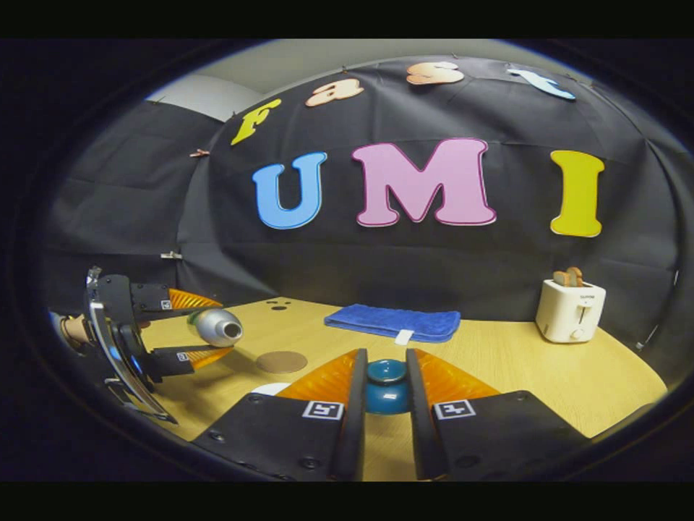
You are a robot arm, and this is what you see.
What's the camera's distance to the folded blue towel near [390, 323] in centimetres? Tell me briefly.

52.2 cm or so.

How far does the teacup lid near [387, 391] lie from the point of view of this shot in centimetres? Tell me briefly.

It's 9.9 cm away.

Need depth of the spot at pixel [392, 259] from the camera. (Unit: centimetres) Tell me briefly.

The spot at pixel [392, 259] sits about 57.7 cm away.

distance camera the spot at pixel [437, 390]
(Unit: centimetres) Tell me briefly.

Looks like 7.6 cm.

Is the spot at pixel [388, 231] at a shallower depth than the spot at pixel [366, 371]? Reply YES or NO.

NO

